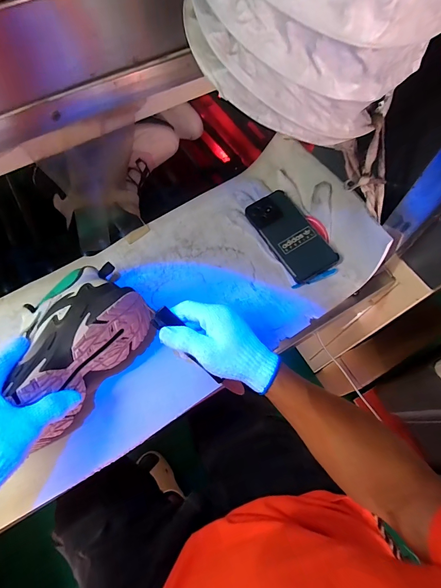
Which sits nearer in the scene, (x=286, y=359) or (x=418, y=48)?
(x=418, y=48)

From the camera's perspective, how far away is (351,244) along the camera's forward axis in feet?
1.649

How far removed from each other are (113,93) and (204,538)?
0.586m

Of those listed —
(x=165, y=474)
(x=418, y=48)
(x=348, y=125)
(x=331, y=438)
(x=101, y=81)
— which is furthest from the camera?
(x=165, y=474)

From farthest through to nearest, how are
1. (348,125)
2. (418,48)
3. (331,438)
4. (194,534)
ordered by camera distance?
(194,534) > (331,438) > (348,125) > (418,48)

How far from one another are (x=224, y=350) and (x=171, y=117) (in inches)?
18.48

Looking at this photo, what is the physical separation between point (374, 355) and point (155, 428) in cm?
75.7

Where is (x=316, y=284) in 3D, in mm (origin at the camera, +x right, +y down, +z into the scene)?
(153, -15, 518)

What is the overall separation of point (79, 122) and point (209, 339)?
29.1cm

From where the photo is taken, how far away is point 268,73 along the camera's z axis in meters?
0.268

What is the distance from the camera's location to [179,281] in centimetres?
52.7

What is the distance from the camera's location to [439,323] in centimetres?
88.7

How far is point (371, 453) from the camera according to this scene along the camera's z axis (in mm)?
389

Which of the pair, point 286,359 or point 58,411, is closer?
point 58,411

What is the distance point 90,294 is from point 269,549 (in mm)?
383

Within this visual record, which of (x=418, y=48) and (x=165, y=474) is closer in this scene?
(x=418, y=48)

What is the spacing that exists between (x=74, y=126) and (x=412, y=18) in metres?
0.330

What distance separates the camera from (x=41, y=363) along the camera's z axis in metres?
0.366

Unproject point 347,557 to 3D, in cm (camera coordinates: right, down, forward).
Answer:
(13.1, 27.2, 33.7)

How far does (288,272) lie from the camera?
520 millimetres

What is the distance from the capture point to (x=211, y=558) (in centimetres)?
41.7

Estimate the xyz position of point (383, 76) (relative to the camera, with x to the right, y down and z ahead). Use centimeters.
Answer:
(12.4, -16.5, 24.8)

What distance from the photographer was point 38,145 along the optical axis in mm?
363
